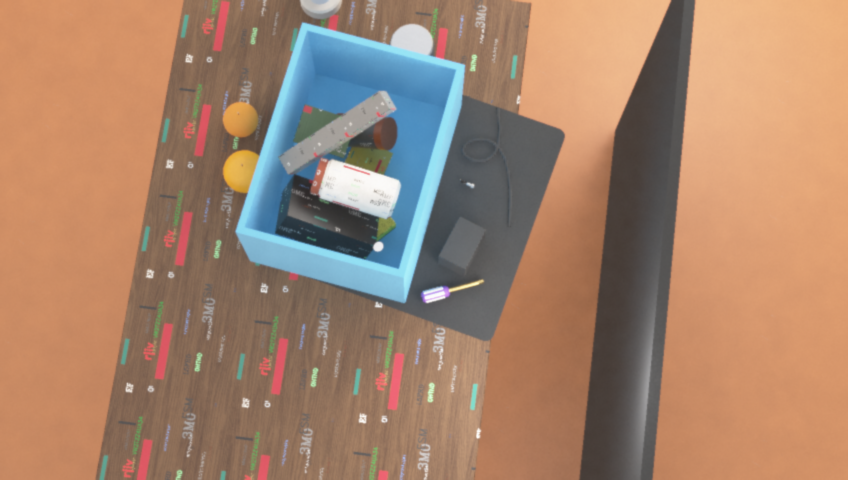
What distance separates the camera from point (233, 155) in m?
2.614

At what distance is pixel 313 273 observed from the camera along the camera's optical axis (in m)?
2.576

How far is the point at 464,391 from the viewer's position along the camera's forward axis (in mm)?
2571

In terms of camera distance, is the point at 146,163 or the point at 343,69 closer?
the point at 343,69

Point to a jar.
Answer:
(355, 188)

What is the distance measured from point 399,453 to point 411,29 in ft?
2.552

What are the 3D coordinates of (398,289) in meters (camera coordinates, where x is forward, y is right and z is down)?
(2.504, -0.045, 0.088)

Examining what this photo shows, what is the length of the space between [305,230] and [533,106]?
3.708 ft

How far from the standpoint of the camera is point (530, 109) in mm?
3462

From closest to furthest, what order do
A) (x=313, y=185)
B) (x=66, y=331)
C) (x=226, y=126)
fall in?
(x=313, y=185) < (x=226, y=126) < (x=66, y=331)

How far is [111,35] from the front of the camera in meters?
3.503

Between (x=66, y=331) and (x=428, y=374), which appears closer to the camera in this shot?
(x=428, y=374)

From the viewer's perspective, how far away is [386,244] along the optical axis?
2.634 m

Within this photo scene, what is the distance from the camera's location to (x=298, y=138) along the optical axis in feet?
8.343

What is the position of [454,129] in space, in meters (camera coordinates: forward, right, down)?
(2.689, 0.058, -0.211)

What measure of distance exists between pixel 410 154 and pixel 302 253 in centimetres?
35.8

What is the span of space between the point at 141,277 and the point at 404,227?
49.9 cm

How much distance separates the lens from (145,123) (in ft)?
11.313
